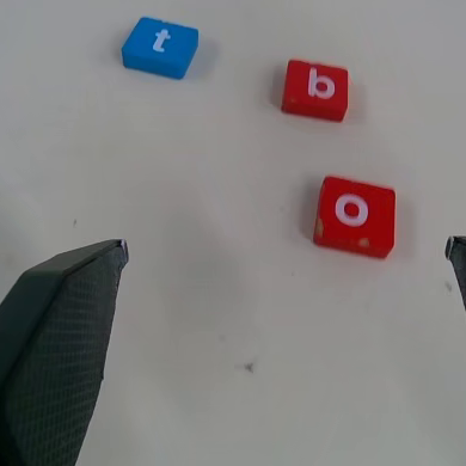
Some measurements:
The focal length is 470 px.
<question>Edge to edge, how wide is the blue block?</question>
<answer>around 36 millimeters</answer>
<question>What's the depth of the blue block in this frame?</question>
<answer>around 244 millimeters</answer>
